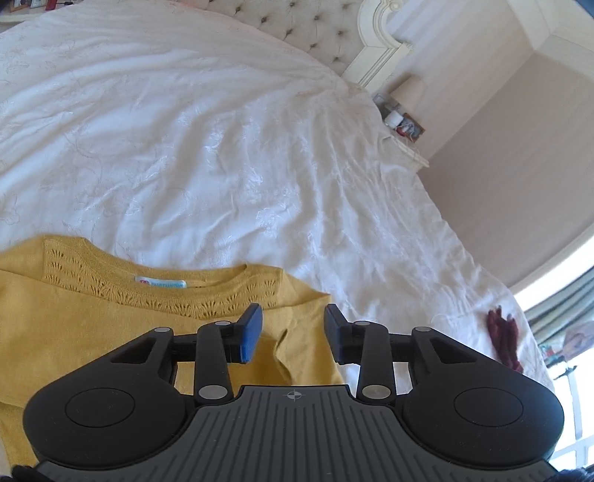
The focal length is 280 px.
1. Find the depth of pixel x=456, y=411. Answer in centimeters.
approx. 4.8 centimeters
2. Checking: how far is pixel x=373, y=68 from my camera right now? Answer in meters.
approx. 1.391 meters
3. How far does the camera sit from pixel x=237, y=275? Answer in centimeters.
approx. 34.3 centimeters
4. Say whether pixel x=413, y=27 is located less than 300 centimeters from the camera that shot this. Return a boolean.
true
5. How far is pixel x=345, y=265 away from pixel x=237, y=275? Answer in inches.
approx. 8.2 inches
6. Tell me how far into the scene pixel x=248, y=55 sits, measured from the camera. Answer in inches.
approx. 31.7 inches
